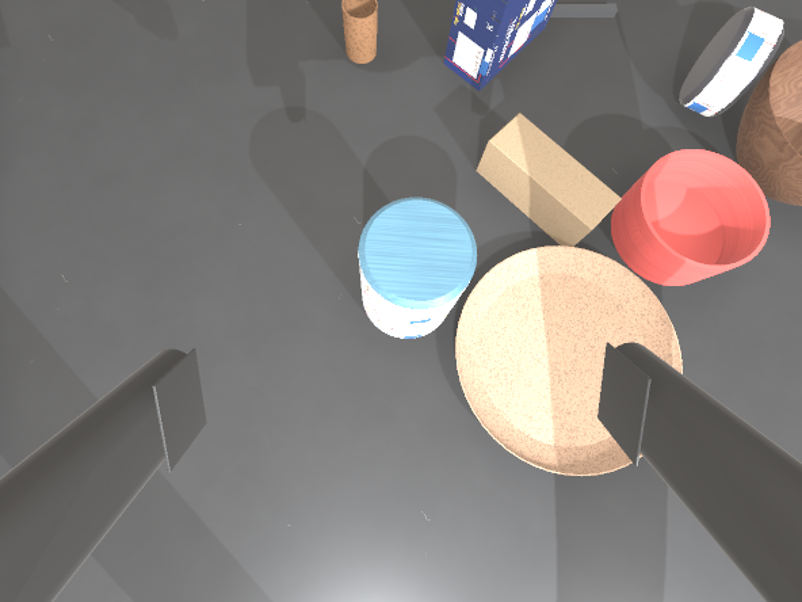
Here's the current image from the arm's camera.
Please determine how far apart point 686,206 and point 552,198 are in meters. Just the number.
0.14
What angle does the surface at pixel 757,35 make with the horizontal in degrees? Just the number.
15
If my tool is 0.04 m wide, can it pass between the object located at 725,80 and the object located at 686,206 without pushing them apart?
Yes
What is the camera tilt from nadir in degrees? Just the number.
15
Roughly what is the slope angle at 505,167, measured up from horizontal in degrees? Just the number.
90
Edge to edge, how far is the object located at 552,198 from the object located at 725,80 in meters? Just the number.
0.14
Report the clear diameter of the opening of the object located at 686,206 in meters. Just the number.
0.10
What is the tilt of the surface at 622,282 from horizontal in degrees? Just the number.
34
